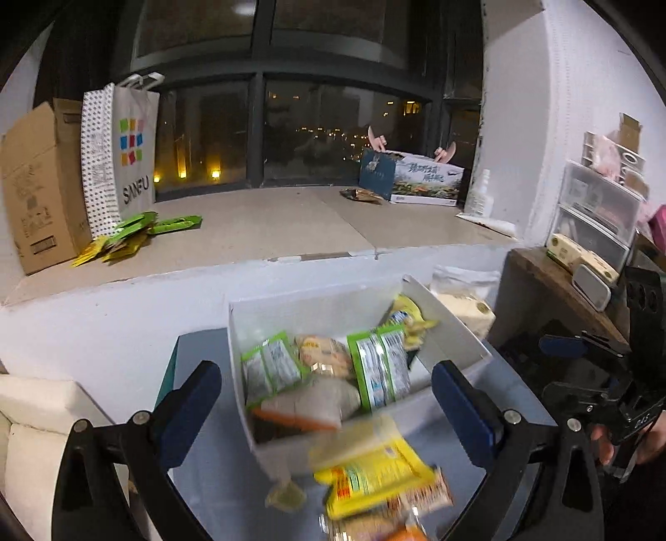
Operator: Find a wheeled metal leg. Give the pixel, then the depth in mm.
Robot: can't see any wheeled metal leg
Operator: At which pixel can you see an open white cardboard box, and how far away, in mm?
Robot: 451,325, 330 millimetres
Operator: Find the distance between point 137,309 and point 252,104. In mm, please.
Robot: 714 millimetres
